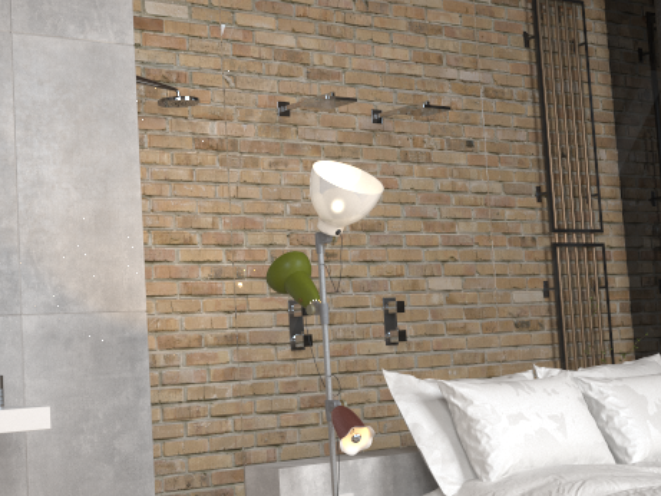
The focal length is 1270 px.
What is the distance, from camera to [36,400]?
4.89 metres

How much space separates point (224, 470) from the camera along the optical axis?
595 cm

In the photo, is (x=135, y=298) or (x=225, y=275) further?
(x=225, y=275)

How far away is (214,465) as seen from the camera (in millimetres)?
5910

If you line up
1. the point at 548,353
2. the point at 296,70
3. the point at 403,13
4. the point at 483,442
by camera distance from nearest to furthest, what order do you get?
the point at 483,442, the point at 296,70, the point at 403,13, the point at 548,353

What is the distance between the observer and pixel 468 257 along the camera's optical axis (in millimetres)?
5598

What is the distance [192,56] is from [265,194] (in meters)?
1.39

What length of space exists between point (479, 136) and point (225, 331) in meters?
1.49

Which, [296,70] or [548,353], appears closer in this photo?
[296,70]

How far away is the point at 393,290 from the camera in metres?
5.30

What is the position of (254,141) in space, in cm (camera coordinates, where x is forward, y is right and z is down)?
(490, -29, -41)

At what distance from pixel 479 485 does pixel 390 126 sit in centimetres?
157

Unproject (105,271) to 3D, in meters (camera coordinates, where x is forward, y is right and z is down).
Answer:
(5.14, -0.92, 0.10)

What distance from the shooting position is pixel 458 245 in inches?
219

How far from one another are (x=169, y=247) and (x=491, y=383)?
1723mm

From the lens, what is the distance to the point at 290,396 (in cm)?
490

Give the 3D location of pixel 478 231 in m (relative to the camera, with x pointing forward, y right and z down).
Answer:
(5.65, 0.64, -0.07)

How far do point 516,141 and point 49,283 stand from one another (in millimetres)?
2237

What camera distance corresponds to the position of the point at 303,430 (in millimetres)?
4926

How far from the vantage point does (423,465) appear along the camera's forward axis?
5027mm

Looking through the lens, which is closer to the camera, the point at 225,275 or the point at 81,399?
the point at 81,399

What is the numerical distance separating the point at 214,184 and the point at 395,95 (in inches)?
43.7

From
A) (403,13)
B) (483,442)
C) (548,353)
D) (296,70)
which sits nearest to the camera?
(483,442)
